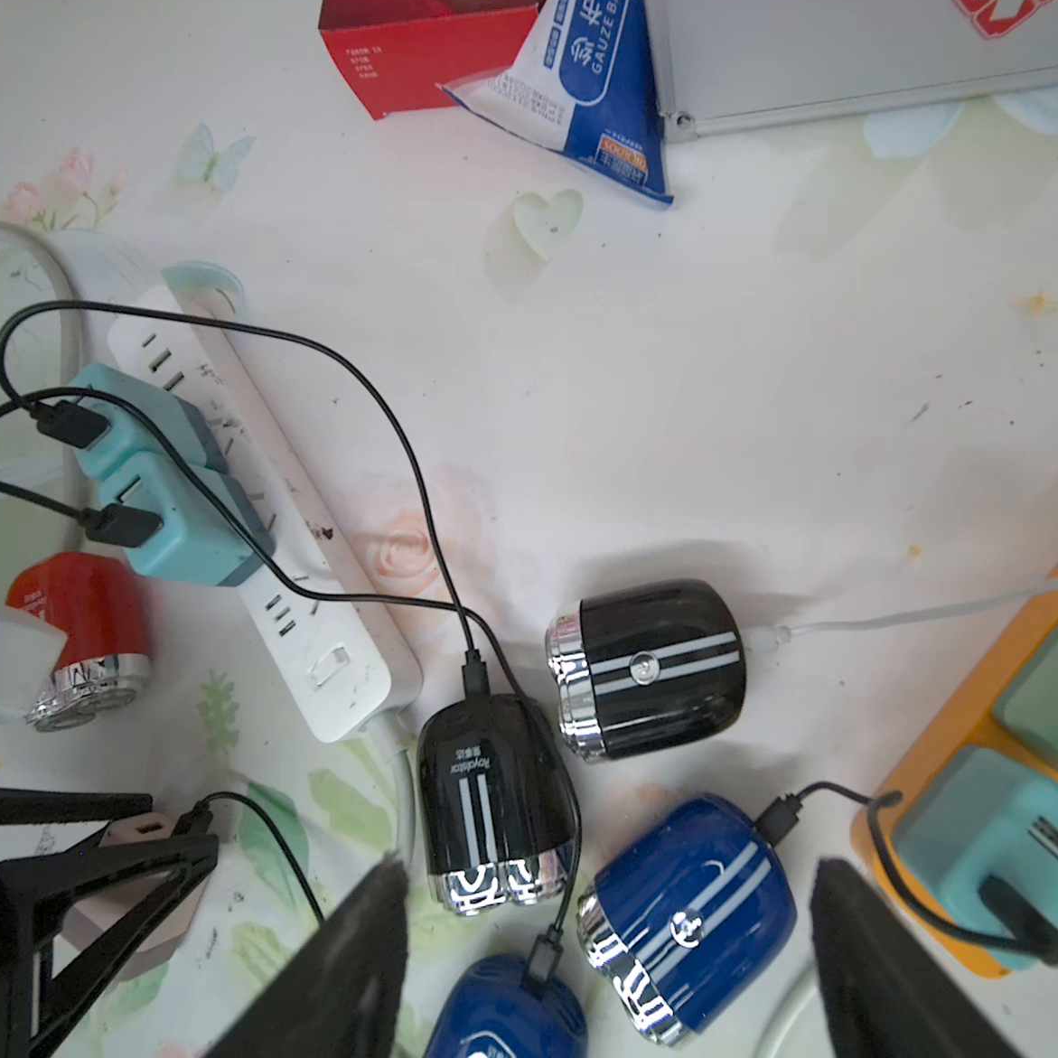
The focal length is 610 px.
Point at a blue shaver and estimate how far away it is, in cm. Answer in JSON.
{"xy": [696, 903], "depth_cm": 20.1}
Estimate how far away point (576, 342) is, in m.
0.27
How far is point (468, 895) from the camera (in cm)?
21.5
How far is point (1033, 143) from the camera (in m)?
0.24
